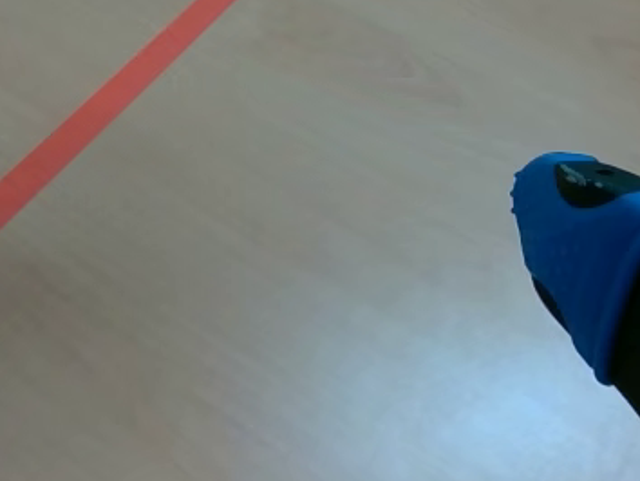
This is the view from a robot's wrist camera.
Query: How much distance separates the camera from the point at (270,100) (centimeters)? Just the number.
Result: 39.2
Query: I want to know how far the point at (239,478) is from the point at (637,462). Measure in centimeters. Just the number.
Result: 17.1
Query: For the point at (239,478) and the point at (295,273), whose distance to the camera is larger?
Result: point at (295,273)
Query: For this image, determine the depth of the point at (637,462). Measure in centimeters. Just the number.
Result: 32.0
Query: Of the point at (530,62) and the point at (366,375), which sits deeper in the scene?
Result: point at (530,62)
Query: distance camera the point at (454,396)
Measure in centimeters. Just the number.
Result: 32.3
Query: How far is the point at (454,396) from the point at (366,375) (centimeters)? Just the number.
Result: 4.0
